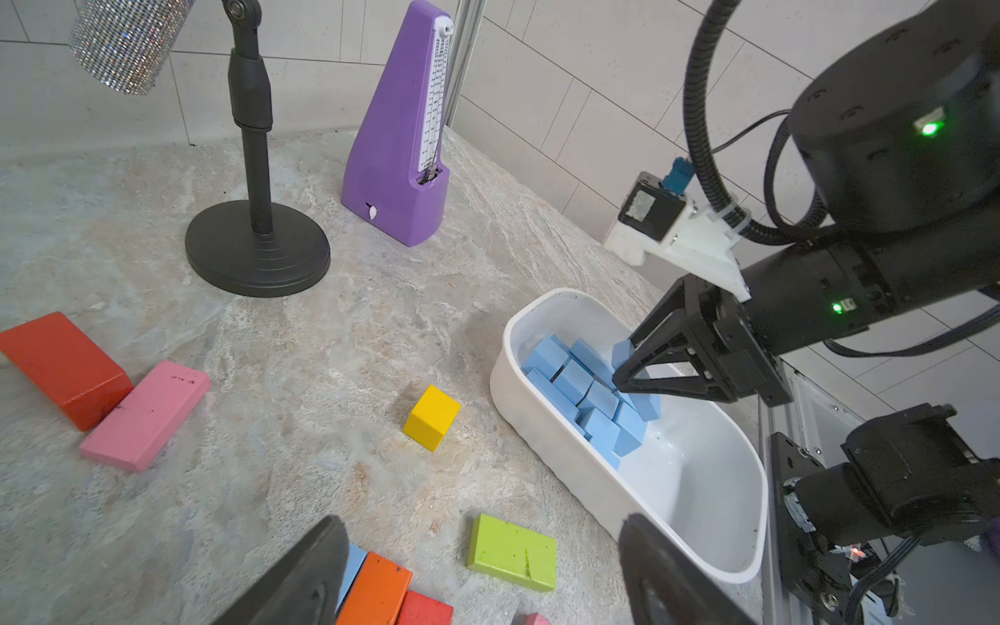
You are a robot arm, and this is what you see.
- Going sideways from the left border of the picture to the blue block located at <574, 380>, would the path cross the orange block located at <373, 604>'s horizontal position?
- yes
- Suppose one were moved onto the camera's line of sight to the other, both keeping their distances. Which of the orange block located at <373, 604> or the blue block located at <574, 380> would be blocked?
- the blue block
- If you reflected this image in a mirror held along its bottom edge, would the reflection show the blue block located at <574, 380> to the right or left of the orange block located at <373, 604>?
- right
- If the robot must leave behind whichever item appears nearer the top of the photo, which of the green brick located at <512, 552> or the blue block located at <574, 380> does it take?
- the green brick
